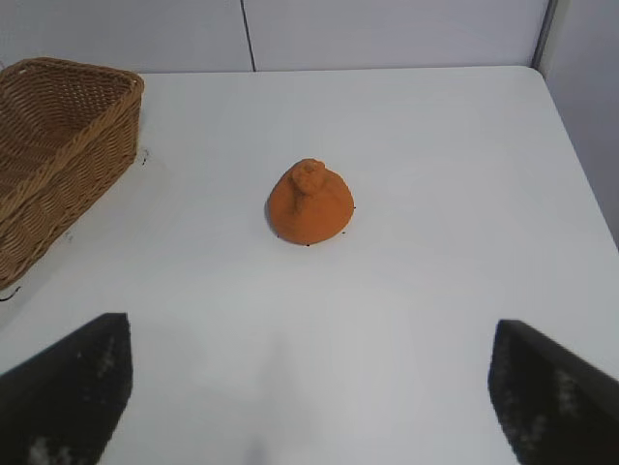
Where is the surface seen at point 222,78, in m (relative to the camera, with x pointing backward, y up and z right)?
(-0.707, 0.203, -0.128)

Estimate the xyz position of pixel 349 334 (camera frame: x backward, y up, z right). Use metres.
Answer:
(-0.407, -0.093, 0.030)

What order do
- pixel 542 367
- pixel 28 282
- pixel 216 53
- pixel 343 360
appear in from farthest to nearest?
pixel 216 53
pixel 28 282
pixel 343 360
pixel 542 367

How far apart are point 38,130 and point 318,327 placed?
0.424 m

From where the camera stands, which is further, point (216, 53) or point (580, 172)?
point (216, 53)

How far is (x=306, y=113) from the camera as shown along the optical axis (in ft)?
2.089

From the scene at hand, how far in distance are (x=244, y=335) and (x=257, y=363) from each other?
0.094 feet

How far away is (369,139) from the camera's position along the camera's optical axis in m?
0.593

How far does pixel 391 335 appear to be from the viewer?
40.5cm

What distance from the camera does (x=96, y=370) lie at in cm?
10.2

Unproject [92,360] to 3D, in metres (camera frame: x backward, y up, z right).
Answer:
(-0.101, -0.028, -0.044)

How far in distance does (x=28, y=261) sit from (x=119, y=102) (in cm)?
17.6

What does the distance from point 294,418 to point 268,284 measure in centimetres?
12.5

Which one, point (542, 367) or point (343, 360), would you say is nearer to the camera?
point (542, 367)

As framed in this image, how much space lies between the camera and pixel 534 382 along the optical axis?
0.336 ft

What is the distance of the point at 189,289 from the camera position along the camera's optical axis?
1.468ft

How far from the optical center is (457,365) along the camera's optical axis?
0.384 meters

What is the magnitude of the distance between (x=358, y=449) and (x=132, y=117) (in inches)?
15.45

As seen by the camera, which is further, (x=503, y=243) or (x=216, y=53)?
(x=216, y=53)

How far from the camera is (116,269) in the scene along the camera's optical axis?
46.6 cm

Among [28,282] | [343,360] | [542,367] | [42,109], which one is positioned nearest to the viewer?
[542,367]

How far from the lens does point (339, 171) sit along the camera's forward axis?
55.4 cm

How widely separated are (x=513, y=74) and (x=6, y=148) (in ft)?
2.100
